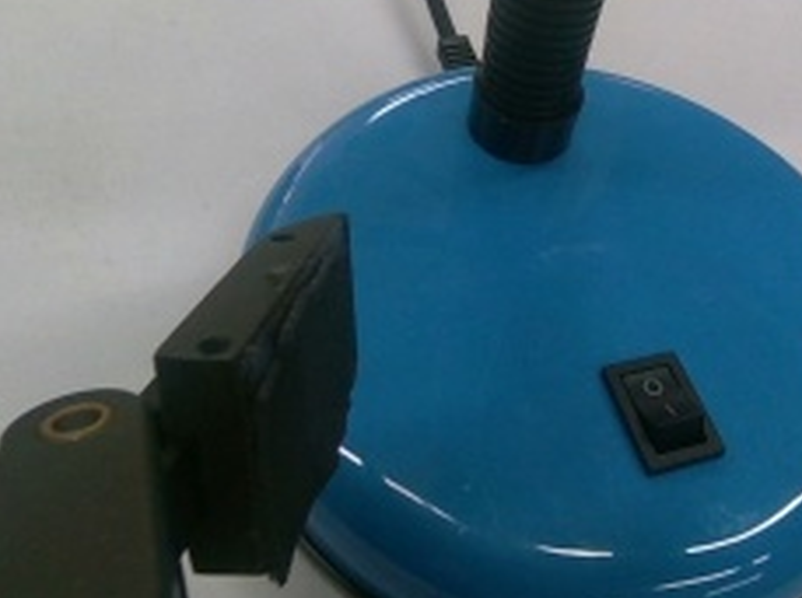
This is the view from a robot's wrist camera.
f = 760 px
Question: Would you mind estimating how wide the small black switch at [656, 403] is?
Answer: ~13 mm.

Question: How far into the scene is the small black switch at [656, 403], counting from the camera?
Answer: ~132 mm.

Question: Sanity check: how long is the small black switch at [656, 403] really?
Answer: ~19 mm.

